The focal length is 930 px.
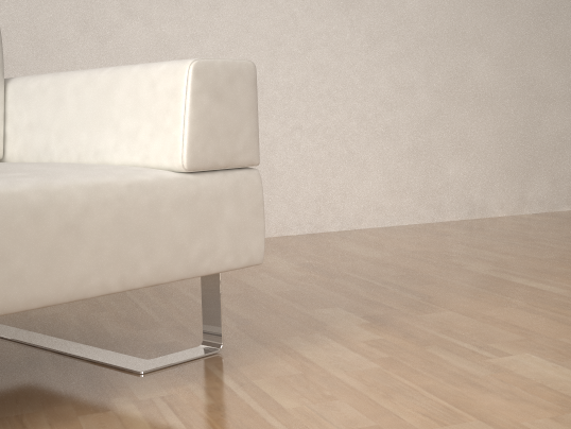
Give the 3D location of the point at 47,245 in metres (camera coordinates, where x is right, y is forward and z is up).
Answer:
(-0.36, 1.46, -0.05)

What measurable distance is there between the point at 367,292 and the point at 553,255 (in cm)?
78

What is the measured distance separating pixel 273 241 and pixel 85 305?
1.17 metres

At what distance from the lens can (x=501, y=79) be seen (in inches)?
156

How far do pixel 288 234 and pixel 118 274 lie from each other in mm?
2152

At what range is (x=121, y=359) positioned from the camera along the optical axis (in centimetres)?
188

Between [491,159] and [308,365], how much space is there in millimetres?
2415

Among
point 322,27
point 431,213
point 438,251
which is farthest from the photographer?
point 431,213

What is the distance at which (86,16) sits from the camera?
3.35 m

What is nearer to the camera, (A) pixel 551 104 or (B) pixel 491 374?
(B) pixel 491 374

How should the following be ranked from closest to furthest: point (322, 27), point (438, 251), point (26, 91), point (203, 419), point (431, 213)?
point (203, 419) < point (26, 91) < point (438, 251) < point (322, 27) < point (431, 213)

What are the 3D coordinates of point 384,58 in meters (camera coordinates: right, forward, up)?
(0.41, 3.76, 0.64)

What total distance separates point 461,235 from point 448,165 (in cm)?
52

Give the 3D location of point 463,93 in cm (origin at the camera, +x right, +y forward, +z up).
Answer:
(76, 390, 51)

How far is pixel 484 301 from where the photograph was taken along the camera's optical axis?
2275 millimetres

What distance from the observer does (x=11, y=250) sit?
142cm

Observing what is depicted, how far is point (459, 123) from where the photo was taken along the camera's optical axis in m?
3.91

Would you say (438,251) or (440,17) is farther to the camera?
(440,17)

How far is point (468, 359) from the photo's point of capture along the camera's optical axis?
1758 millimetres

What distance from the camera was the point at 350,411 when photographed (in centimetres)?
150

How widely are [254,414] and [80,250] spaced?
14.8 inches

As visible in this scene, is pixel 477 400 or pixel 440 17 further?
pixel 440 17

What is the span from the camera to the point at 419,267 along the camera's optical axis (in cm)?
281
